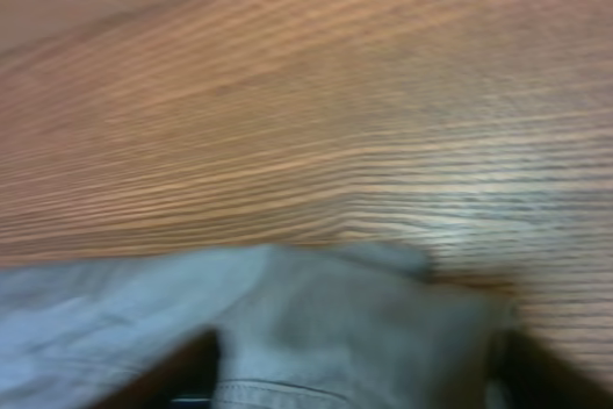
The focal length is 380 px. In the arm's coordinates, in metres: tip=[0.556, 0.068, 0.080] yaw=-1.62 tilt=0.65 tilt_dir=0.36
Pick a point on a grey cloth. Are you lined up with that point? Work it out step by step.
Grey cloth: at (355, 342)
Spot straight below the gripper: (410, 314)
Offset right in the picture: about -0.025 m
Offset up in the picture: about -0.013 m
Picture right, in the arm's axes = (cos(yaw), sin(yaw)) = (cos(-1.62), sin(-1.62)) = (-0.049, -0.999)
Picture up, in the arm's axes = (-sin(yaw), cos(yaw)) = (0.999, -0.049)
Move = offset right * picture right + offset up * picture up = -0.025 * (-0.049, -0.999) + (-0.013) * (0.999, -0.049) = (-0.012, 0.026) m
Target = tip + move = (0.556, 0.068) + (-0.012, 0.026) = (0.544, 0.094) m
Length of the move = sqrt((-0.012)^2 + 0.026^2) = 0.029 m
Lined up (within 0.02 m)? 0.029 >= 0.02, so no
